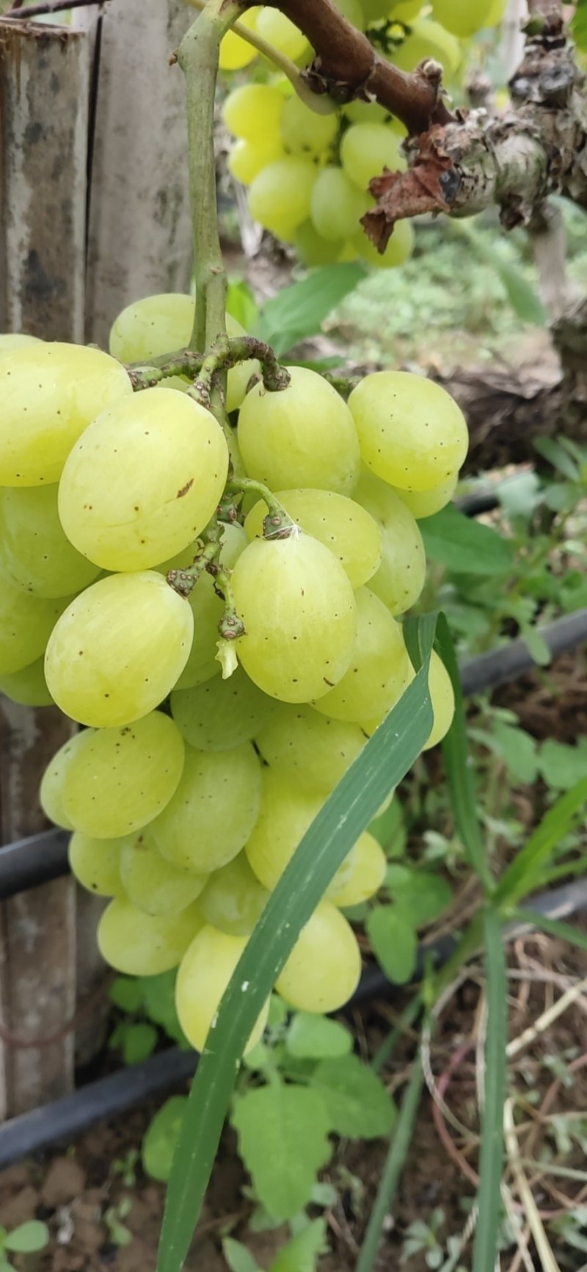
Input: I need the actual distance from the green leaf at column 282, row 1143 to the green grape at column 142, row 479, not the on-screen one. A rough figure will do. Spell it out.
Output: Twenty-three centimetres
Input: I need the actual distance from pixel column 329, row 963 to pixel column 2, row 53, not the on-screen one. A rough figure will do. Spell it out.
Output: Twenty centimetres
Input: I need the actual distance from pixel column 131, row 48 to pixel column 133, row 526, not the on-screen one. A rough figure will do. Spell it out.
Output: Thirteen centimetres
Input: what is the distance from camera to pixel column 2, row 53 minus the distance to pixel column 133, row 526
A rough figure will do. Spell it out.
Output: Five centimetres
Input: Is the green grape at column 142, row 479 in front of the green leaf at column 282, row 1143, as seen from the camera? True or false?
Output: True
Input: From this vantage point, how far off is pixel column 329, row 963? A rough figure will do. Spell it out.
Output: Twenty-three centimetres
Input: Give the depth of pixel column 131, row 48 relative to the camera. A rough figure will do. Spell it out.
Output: Twenty-one centimetres
